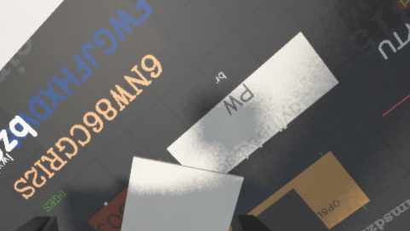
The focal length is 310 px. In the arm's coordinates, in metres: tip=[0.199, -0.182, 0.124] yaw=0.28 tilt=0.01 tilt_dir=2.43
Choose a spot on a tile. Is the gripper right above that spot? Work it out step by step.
Tile: pixel (178, 212)
Where the gripper would land: (156, 151)
Gap right in the picture: about 0.014 m
Gap up in the picture: about -0.042 m
Picture right, in the arm's axes = (cos(yaw), sin(yaw)) = (cos(0.28), sin(0.28)) = (0.961, 0.276)
Picture up, in the arm's axes = (-sin(yaw), cos(yaw)) = (-0.276, 0.961)
Move = gap right * picture right + gap up * picture up = 0.014 * (0.961, 0.276) + (-0.042) * (-0.276, 0.961) = (0.025, -0.036) m
Target = tip + move = (0.199, -0.182) + (0.025, -0.036) = (0.224, -0.218) m
Length of the move = sqrt(0.025^2 + (-0.036)^2) = 0.044 m
Lined up (within 0.02 m)? 0.044 >= 0.02, so no
